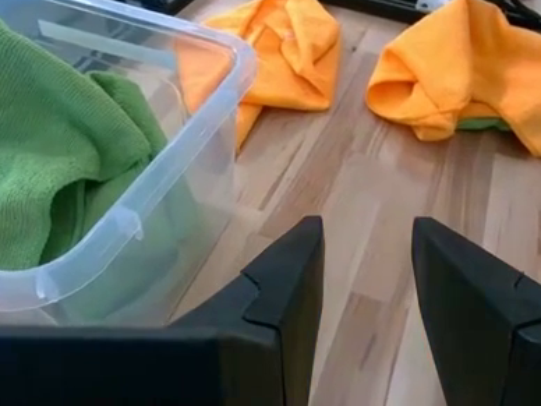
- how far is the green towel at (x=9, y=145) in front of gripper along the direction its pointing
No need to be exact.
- 16 centimeters
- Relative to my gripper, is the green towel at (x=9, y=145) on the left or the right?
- Left
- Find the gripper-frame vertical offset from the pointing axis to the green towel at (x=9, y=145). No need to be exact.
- Down: 3 centimeters
